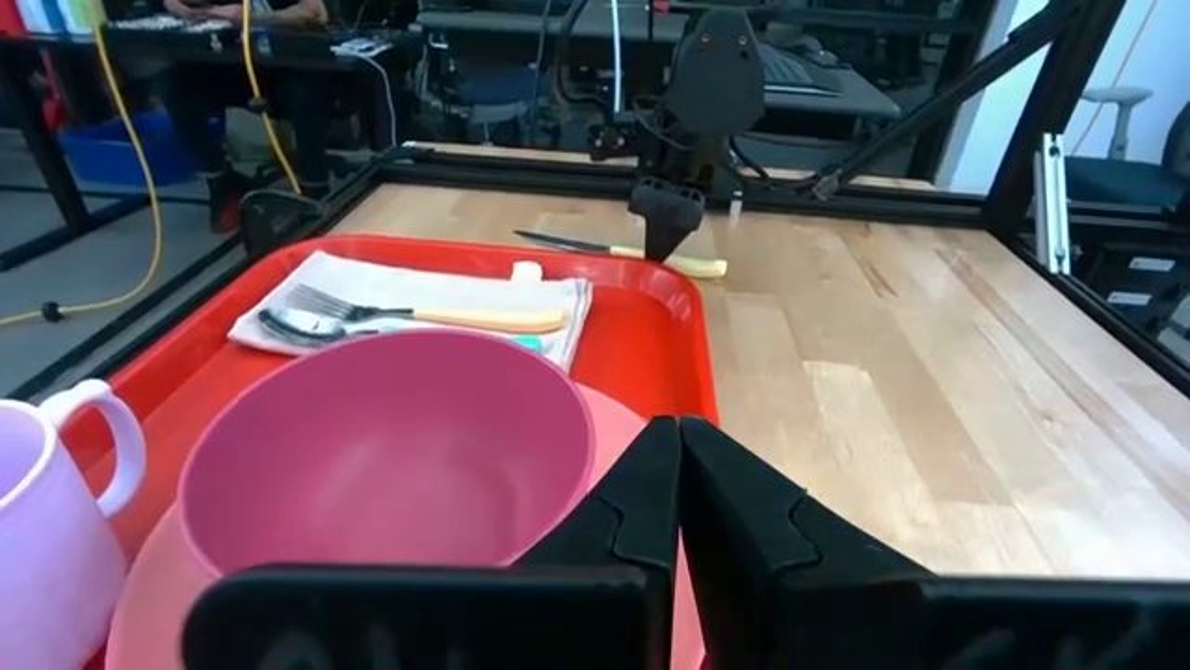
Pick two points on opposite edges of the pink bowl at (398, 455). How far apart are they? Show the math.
True span ≈ 15.2 cm
Edge pixels: (190, 456), (594, 443)
Span in pixels = √((594 - 190)² + (456 - 443)²) = 404 px
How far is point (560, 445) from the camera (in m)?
0.269
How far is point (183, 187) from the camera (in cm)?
295.4
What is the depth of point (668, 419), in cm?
10.6
